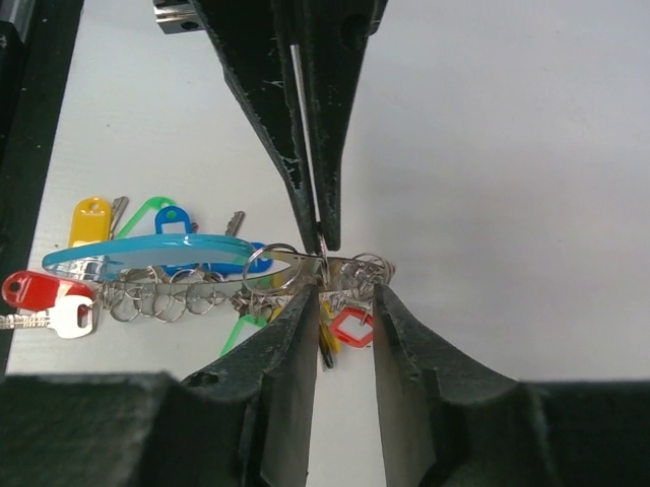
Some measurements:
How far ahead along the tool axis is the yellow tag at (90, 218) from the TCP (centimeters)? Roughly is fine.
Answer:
About 11 cm.
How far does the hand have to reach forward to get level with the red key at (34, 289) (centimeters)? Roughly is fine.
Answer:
About 6 cm.
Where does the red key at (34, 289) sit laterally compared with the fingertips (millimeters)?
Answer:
Left 187 mm.
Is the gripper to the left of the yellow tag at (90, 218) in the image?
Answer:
No.
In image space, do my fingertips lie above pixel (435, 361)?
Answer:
Yes.
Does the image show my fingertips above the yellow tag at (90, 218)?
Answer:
No.
